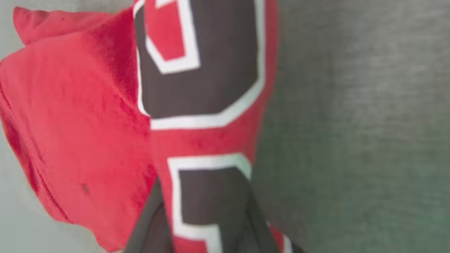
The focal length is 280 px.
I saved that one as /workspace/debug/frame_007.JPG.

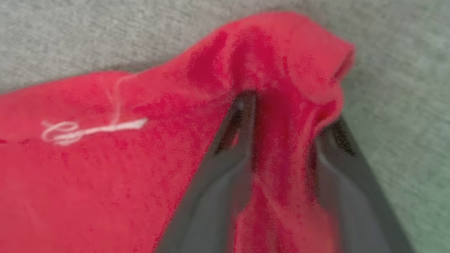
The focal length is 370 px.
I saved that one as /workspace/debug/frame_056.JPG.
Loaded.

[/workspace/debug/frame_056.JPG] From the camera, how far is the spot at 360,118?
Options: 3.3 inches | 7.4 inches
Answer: 3.3 inches
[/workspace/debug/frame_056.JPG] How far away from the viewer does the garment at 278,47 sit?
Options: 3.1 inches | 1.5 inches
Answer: 3.1 inches
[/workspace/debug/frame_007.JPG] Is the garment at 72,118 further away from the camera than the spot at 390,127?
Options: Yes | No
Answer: Yes
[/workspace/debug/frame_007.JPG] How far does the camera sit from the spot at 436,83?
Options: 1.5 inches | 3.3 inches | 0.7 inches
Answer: 3.3 inches
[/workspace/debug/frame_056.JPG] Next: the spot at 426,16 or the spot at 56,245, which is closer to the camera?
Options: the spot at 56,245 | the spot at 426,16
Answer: the spot at 426,16
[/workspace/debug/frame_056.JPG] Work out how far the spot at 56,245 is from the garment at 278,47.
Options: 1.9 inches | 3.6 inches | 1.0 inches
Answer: 3.6 inches
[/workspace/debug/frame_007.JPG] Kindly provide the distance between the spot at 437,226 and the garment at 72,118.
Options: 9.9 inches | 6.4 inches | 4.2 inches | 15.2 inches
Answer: 6.4 inches
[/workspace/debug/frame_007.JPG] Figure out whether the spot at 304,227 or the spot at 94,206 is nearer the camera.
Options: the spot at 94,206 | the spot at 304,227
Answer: the spot at 304,227
